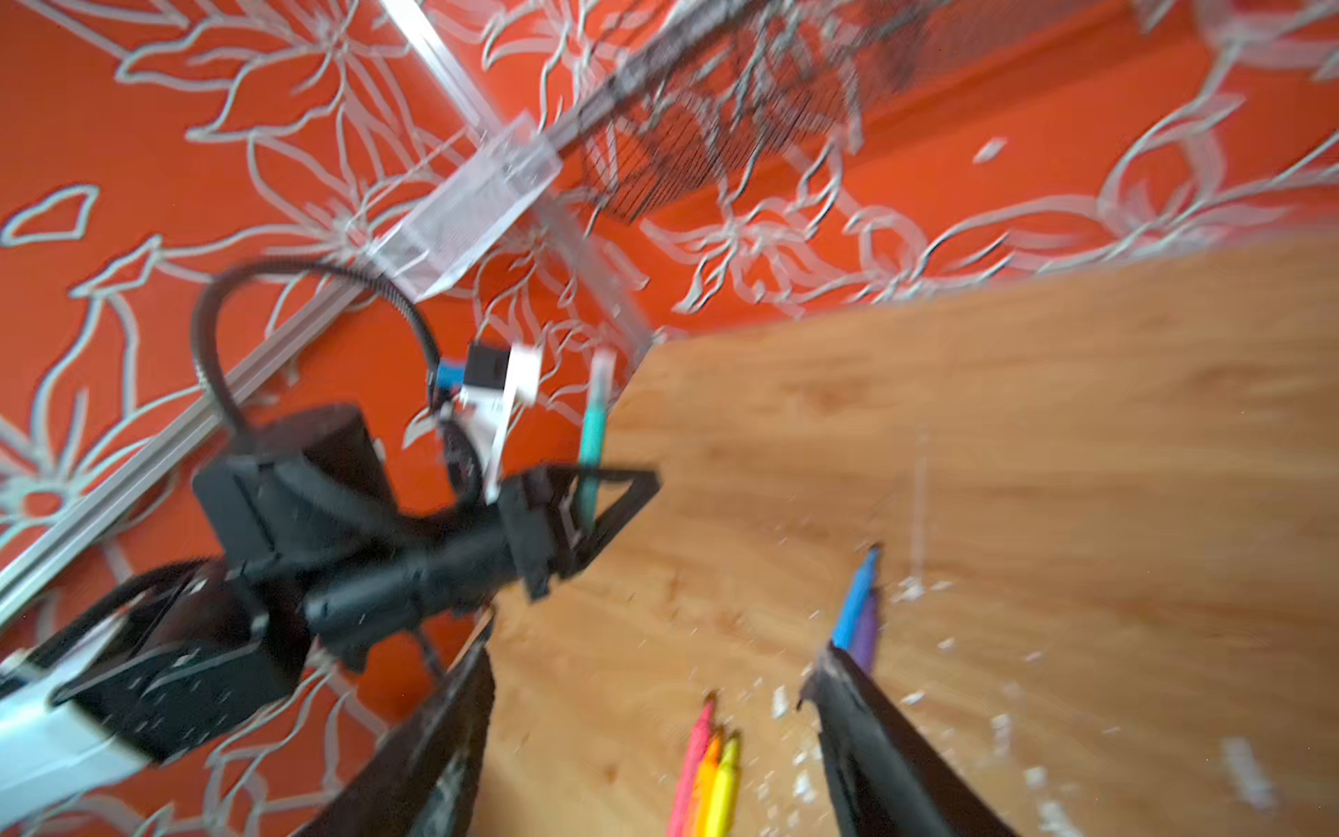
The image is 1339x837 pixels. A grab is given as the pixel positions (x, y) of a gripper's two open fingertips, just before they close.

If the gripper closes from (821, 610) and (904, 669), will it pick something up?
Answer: Yes

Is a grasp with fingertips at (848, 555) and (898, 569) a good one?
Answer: Yes

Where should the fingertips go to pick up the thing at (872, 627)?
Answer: [[822, 616], [904, 647]]

